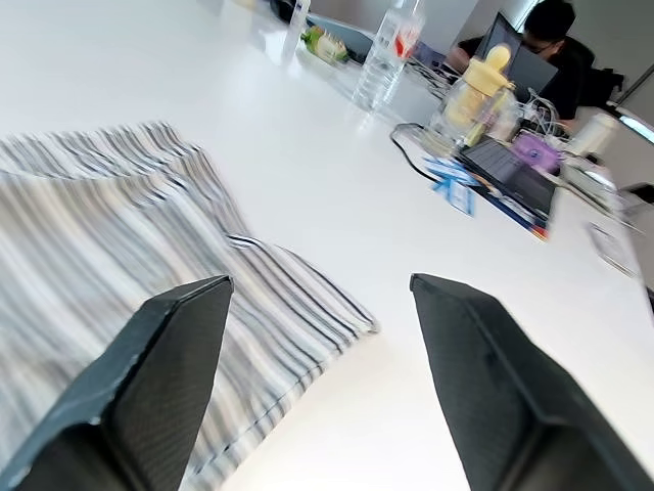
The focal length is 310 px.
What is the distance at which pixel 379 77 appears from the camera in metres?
0.610

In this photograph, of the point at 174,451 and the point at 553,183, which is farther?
the point at 553,183

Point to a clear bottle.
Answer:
(388, 51)

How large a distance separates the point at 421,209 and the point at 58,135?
1.281 feet

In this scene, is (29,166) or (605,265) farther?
(605,265)

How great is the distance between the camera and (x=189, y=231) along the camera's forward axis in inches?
9.44

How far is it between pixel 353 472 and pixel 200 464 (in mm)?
90

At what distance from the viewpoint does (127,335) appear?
0.064 meters

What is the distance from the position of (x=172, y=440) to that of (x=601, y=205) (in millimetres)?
1121

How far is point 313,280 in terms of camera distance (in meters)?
0.261

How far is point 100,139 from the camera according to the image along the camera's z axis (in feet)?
0.853

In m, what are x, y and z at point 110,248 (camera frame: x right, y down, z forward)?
(-0.145, -0.011, 0.209)

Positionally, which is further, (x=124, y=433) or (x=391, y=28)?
(x=391, y=28)

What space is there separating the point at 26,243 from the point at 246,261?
134 millimetres

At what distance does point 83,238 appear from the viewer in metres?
0.205

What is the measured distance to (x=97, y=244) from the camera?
0.677 ft

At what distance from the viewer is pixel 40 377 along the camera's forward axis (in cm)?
14.9

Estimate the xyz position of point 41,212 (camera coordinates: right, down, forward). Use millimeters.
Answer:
(-184, -34, 199)
